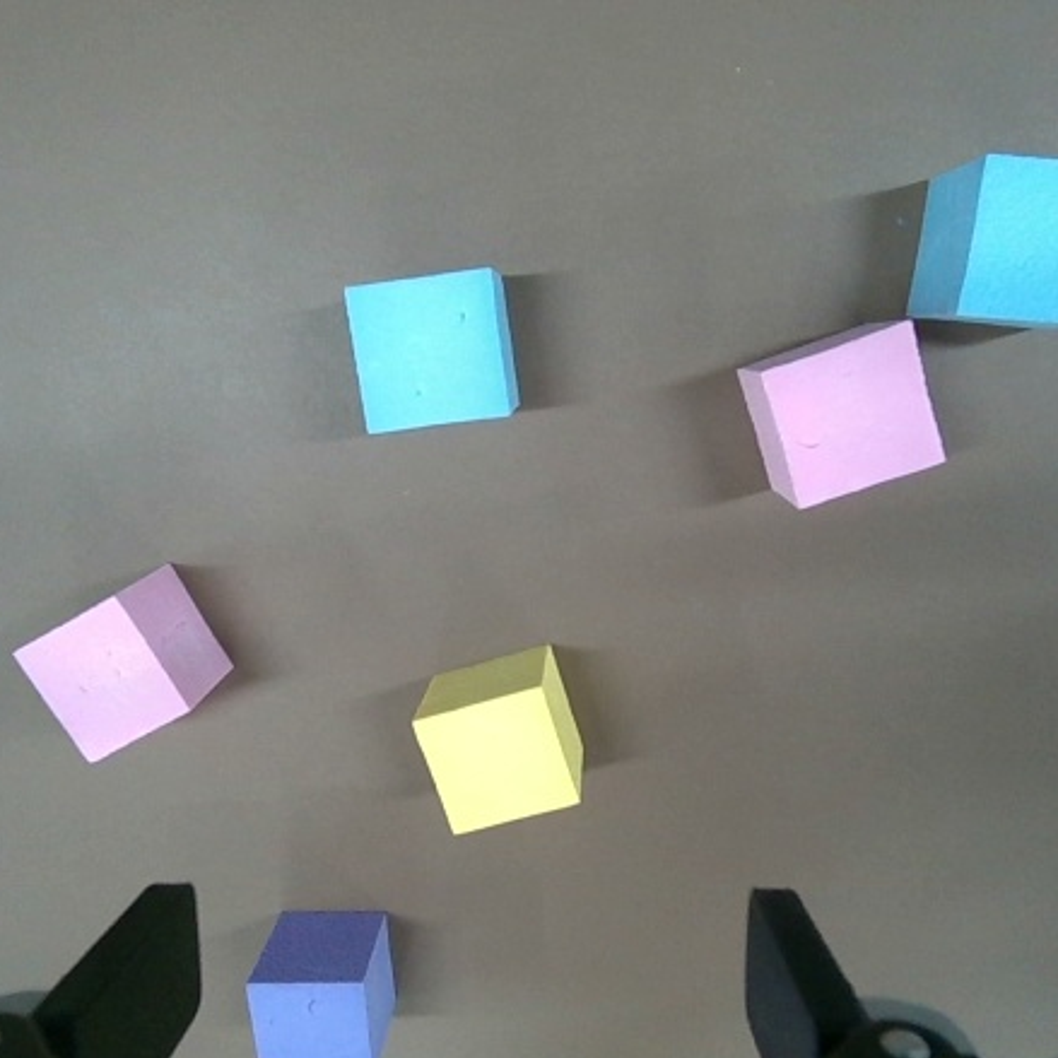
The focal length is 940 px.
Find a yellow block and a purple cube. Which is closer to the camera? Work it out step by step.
Yellow block: pixel (502, 736), depth ≈ 42.1 cm
Purple cube: pixel (319, 996), depth ≈ 46.7 cm
Depths: 42.1 < 46.7
Closer to the camera: yellow block
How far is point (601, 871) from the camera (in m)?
0.506
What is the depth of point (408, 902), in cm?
51.8
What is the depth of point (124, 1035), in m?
0.124
